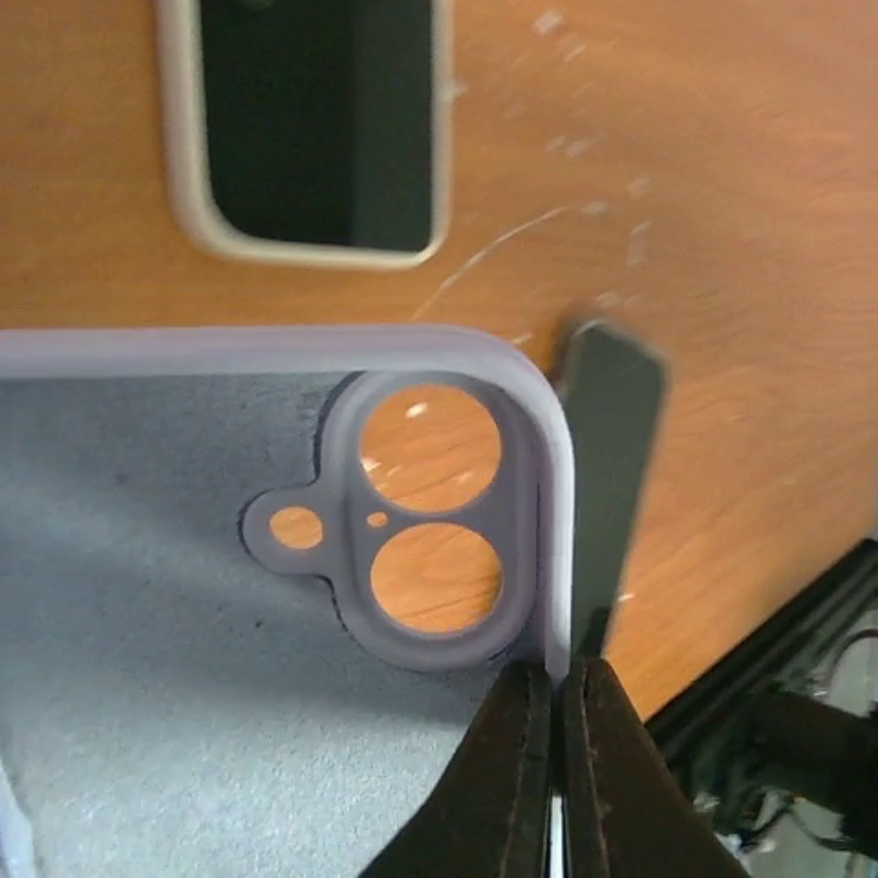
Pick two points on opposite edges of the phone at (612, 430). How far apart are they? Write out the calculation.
Actual span ≈ 12.6 cm
Edge pixels: (612, 326), (612, 611)
Span in the image = 611 - 326 = 285 px
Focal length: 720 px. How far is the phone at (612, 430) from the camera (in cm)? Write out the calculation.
Depth = focal length × actual span / span in the image = 720 × 12.6 / 285 = 31.8 cm
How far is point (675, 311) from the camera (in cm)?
34.9
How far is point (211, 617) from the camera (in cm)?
9.8
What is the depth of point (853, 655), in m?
0.671
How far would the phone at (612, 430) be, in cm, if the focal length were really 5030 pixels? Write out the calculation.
Depth = focal length × actual span / span in the image = 5030 × 12.6 / 285 = 222.4 cm
